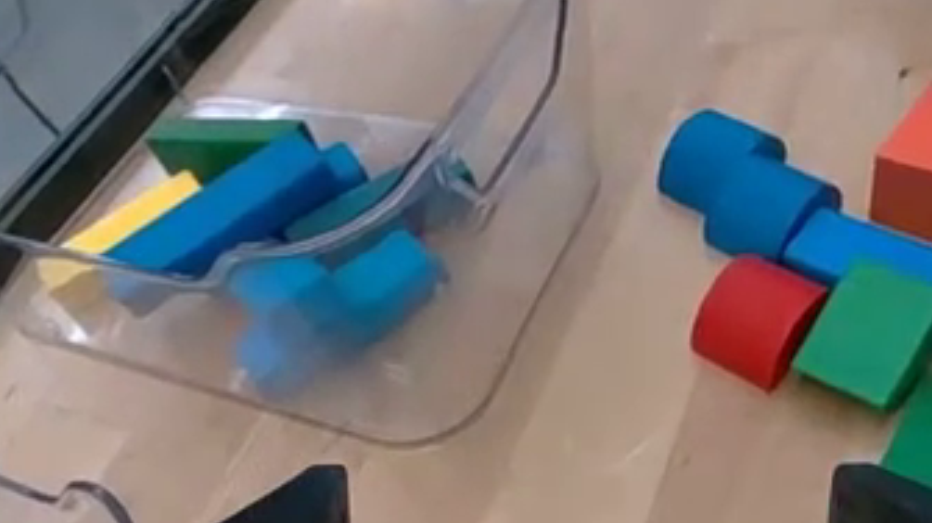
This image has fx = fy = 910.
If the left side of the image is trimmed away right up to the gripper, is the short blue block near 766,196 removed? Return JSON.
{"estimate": "no"}
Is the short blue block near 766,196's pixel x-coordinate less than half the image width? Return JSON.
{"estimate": "no"}
